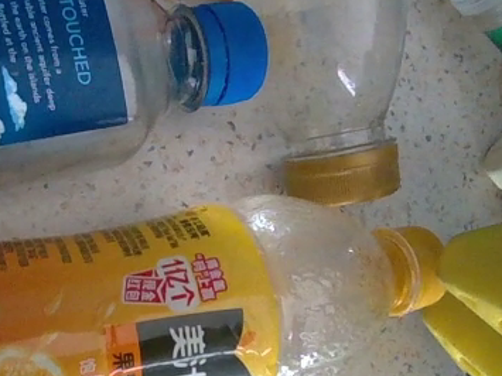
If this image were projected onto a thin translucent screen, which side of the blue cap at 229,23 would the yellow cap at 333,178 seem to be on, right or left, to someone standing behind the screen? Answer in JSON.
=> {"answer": "left"}
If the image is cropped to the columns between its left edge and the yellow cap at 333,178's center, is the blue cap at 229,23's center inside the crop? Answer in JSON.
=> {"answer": "yes"}
